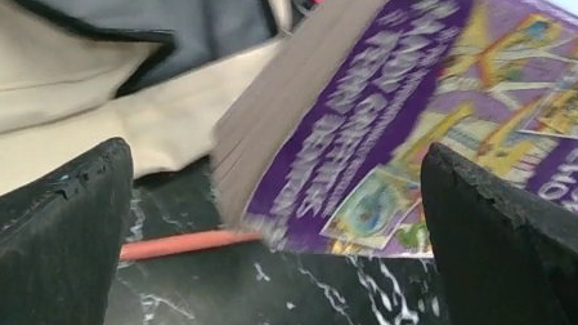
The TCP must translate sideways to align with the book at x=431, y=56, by 53mm to the right.
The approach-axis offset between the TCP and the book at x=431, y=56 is 47mm.
